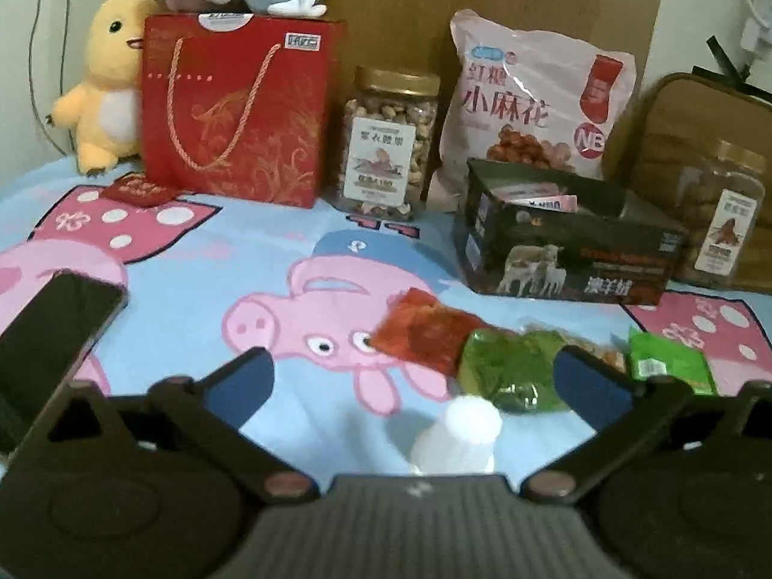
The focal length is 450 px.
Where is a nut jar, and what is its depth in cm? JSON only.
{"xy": [393, 109], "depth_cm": 42.4}
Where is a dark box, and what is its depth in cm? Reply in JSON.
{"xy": [616, 249], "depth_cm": 35.7}
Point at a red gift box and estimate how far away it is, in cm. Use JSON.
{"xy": [233, 87], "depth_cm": 38.7}
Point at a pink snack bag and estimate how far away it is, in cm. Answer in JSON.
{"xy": [539, 98], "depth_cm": 45.6}
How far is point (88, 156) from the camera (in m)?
0.418
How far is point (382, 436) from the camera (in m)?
0.226
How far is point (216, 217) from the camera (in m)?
0.396
